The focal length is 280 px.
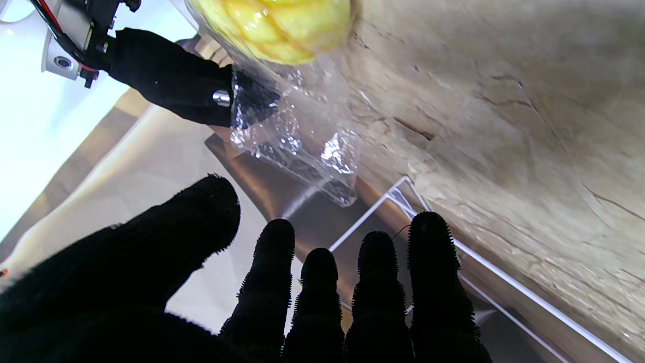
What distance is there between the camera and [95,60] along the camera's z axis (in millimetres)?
260

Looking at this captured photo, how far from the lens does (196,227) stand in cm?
6.7

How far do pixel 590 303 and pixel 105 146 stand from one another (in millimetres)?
1200

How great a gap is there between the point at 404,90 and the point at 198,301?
65.5cm

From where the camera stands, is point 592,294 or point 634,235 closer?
point 634,235

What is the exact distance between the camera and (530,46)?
3.72 inches

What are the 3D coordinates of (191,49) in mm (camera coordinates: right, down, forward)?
(-435, -434, 936)

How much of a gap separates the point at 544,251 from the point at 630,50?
0.170m

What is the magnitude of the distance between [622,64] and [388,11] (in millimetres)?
90

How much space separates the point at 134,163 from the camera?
0.876 metres

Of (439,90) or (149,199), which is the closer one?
(439,90)

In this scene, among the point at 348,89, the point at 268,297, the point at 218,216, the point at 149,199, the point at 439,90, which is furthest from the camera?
the point at 149,199

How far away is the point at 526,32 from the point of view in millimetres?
92

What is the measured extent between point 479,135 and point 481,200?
0.245 feet

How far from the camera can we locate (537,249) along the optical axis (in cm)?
20.3

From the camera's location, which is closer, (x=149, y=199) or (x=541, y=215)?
(x=541, y=215)

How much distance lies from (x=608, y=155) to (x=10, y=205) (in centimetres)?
146.2

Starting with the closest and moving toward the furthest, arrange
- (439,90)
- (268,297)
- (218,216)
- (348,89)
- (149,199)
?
(218,216) < (268,297) < (439,90) < (348,89) < (149,199)

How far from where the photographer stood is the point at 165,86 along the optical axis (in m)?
0.284

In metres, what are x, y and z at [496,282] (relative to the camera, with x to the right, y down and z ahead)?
(0.246, 0.143, 0.397)

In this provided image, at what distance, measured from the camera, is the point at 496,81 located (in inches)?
4.60

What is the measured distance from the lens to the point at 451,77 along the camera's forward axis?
13.6 cm

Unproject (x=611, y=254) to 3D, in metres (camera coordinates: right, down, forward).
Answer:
(0.151, 0.038, 0.146)
